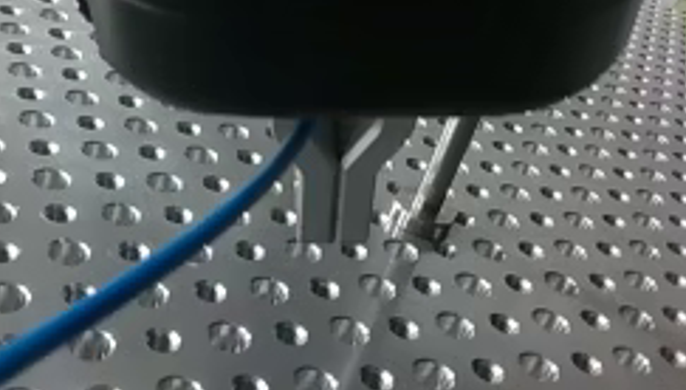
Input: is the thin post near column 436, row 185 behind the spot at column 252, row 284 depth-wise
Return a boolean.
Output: true
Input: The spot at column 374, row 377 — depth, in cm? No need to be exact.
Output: 18 cm
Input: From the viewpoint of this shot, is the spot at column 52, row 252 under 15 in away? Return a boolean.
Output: true
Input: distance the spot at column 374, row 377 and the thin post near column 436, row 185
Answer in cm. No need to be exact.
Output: 7 cm
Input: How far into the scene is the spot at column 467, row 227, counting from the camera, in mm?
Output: 243 mm
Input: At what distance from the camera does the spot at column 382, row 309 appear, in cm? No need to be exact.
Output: 20 cm
